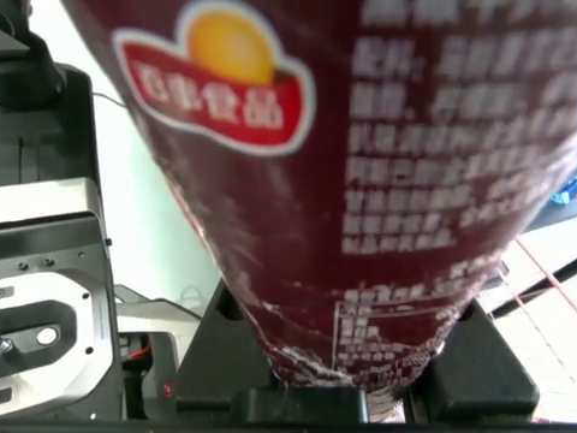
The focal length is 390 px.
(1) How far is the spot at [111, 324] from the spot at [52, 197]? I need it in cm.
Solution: 16.0cm
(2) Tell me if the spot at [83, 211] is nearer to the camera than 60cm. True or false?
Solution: true
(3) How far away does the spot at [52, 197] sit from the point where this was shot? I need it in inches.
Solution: 17.5in
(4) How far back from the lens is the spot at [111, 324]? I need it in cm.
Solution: 40.6cm
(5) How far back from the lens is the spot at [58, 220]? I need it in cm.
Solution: 43.5cm
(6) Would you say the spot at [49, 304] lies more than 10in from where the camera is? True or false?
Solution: true
